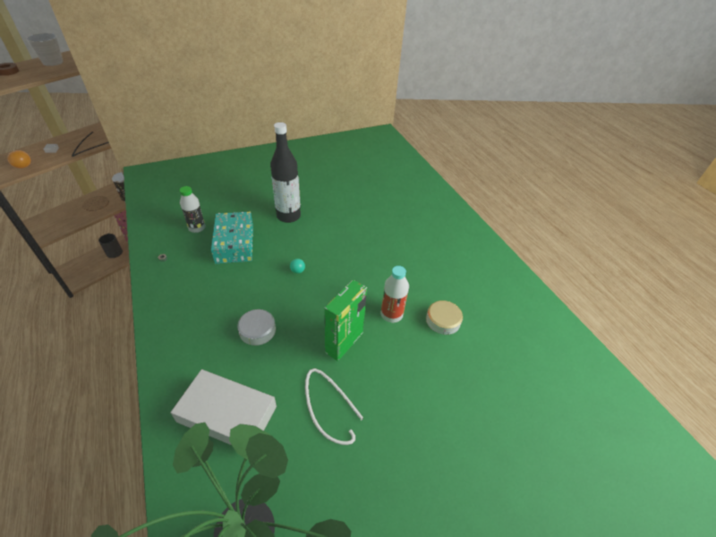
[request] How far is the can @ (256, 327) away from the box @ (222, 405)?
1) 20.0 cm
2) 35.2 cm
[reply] 1) 20.0 cm
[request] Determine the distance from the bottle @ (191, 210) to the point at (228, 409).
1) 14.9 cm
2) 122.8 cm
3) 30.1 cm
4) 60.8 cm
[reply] 4) 60.8 cm
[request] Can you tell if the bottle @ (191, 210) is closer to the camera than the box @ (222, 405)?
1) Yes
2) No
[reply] 2) No
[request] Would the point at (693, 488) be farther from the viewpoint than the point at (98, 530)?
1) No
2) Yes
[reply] 2) Yes
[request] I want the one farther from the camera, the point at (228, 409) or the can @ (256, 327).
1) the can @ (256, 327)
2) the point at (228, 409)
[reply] 1) the can @ (256, 327)
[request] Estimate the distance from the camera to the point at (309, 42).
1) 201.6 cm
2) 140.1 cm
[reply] 2) 140.1 cm
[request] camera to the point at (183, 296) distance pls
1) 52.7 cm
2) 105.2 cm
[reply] 2) 105.2 cm
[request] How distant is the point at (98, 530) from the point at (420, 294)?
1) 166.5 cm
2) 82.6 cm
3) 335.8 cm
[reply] 2) 82.6 cm
